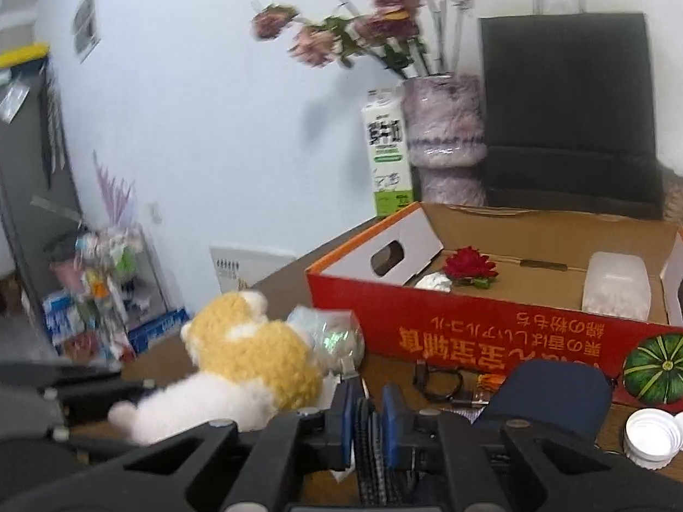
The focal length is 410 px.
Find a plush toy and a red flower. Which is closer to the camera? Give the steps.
Plush toy: pixel (255, 363), depth ≈ 19.8 cm
Red flower: pixel (465, 265), depth ≈ 43.0 cm
Comparison: 19.8 < 43.0
Closer to the camera: plush toy
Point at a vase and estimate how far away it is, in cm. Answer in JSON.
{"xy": [441, 107], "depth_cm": 56.6}
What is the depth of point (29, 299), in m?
2.084
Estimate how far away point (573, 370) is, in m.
0.228
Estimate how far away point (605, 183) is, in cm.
48.2
